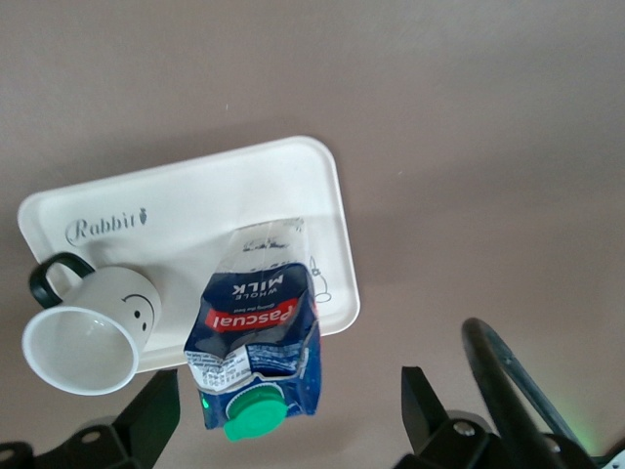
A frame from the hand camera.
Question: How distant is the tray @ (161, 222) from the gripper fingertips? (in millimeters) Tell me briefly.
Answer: Looks like 263 millimetres.

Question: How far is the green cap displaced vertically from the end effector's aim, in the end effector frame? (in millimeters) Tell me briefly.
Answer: It's 40 millimetres down.

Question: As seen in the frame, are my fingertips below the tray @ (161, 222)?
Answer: Yes.

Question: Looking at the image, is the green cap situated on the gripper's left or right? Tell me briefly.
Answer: left

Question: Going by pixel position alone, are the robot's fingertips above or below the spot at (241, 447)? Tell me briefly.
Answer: The robot's fingertips appear above the spot at (241, 447) in the image.

